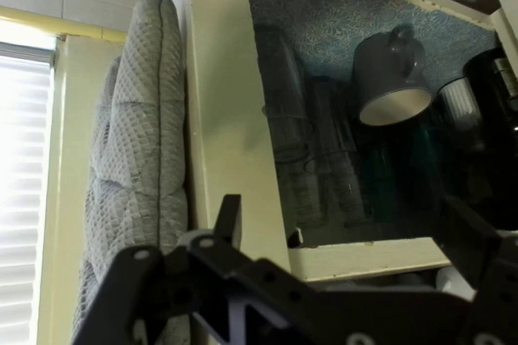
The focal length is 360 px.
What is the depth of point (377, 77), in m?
0.472
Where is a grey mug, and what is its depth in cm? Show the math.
Location: (388, 75)
Endpoints: (381, 32), (399, 122)
Apparent span = sqrt((399 - 381)^2 + (122 - 32)^2) = 92 px
True span: about 12.7 cm
Distance = focal length * true span / apparent span = 360 * 12.7 / 92 = 49.7 cm
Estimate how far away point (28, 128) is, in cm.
46.9
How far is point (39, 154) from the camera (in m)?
0.465
